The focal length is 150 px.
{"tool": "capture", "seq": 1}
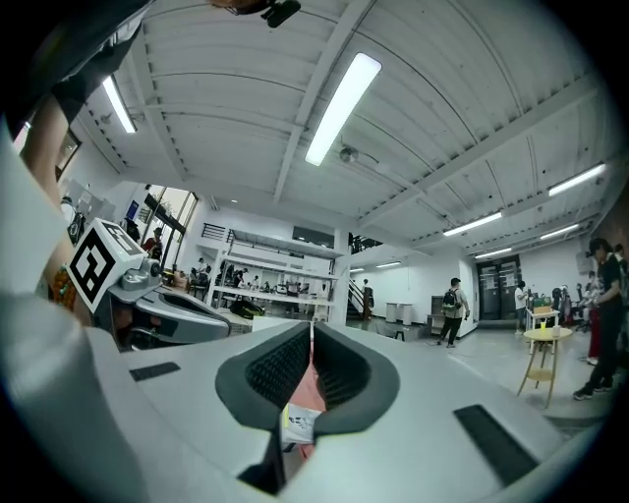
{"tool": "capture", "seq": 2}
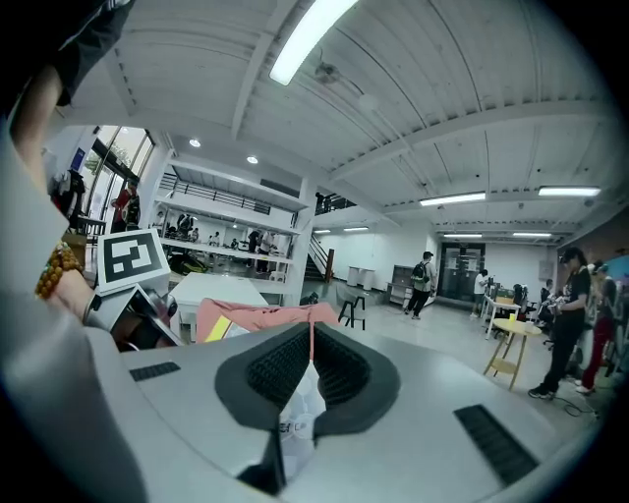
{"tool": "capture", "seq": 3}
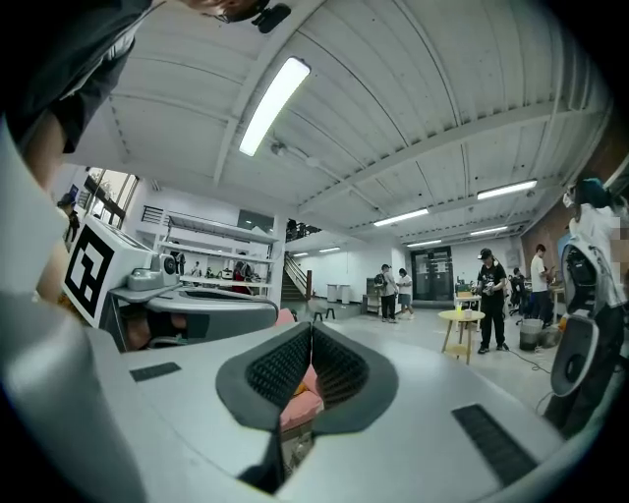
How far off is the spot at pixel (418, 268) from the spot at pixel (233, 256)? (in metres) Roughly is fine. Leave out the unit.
6.5

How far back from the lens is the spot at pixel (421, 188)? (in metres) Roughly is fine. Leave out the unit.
2.4

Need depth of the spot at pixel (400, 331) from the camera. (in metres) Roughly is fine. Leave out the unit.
3.0

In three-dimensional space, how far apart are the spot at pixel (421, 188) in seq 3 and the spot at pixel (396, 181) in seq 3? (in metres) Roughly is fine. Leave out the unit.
0.6

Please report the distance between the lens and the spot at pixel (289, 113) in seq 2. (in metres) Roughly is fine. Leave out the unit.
1.6

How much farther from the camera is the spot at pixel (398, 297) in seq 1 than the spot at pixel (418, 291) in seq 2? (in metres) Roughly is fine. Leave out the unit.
1.4

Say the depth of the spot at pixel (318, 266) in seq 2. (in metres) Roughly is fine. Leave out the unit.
5.4

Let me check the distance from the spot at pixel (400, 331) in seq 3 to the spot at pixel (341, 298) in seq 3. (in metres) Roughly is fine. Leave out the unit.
2.9

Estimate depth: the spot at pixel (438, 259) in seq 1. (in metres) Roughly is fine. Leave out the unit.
3.9

